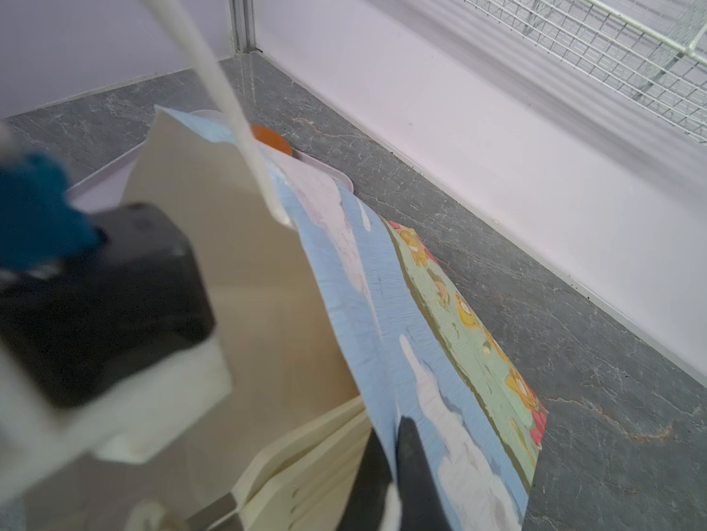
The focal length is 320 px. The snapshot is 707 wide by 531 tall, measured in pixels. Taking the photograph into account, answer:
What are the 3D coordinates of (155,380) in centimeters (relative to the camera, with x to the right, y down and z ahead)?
(-4.1, 2.2, 7.3)

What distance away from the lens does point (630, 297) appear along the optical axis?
0.446m

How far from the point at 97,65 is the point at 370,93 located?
1.435 ft

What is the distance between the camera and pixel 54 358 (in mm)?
60

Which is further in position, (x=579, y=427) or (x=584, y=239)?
(x=584, y=239)

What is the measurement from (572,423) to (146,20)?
0.839 metres

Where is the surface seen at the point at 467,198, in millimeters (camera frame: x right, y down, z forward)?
(200, -109, 534)

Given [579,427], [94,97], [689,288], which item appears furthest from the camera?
[94,97]

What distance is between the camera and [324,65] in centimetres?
59.5

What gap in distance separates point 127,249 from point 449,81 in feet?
1.658

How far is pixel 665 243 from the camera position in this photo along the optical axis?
1.256ft

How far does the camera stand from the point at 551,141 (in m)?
0.411

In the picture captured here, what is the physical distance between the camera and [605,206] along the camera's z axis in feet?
1.338

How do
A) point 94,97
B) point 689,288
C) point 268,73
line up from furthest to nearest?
point 268,73 → point 94,97 → point 689,288

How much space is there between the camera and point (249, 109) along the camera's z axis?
0.552 m

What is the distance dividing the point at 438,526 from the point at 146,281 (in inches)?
2.83

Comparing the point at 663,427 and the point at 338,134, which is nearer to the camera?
the point at 663,427

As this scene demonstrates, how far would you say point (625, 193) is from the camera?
385mm

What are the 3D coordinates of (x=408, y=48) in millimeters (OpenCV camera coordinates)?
(86, -313, 475)

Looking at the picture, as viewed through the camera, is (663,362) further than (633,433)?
Yes

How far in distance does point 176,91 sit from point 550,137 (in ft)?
1.899

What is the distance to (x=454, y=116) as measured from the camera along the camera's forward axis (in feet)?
1.586

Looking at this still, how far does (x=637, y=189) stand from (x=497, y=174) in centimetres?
18.3
